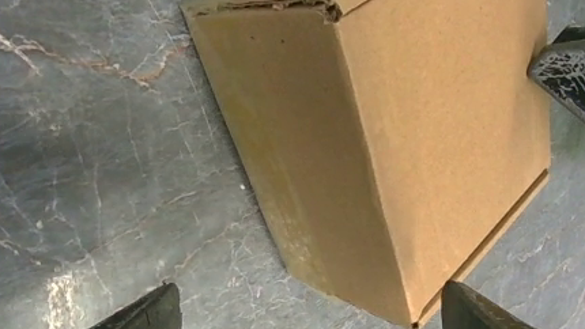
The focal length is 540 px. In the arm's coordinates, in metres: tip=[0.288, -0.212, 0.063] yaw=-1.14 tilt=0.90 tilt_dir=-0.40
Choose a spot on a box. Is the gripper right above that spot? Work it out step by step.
Box: pixel (365, 59)
Where the gripper would land: (202, 249)
Offset right in the image ≈ 0.010 m
Offset up in the image ≈ 0.063 m
Image right, in the arm's axes = (cos(yaw), sin(yaw)) = (cos(-1.14), sin(-1.14)) = (0.418, -0.909)
Image up, in the arm's axes = (-sin(yaw), cos(yaw)) = (0.909, 0.418)
Move = offset right * image right + offset up * image up = 0.010 * (0.418, -0.909) + 0.063 * (0.909, 0.418) = (0.061, 0.017) m
Goal = tip + move = (0.288, -0.212) + (0.061, 0.017) = (0.349, -0.195) m
Distance to move = sqrt(0.061^2 + 0.017^2) = 0.063 m
Lined up (within 0.02 m)? 0.063 >= 0.02, so no
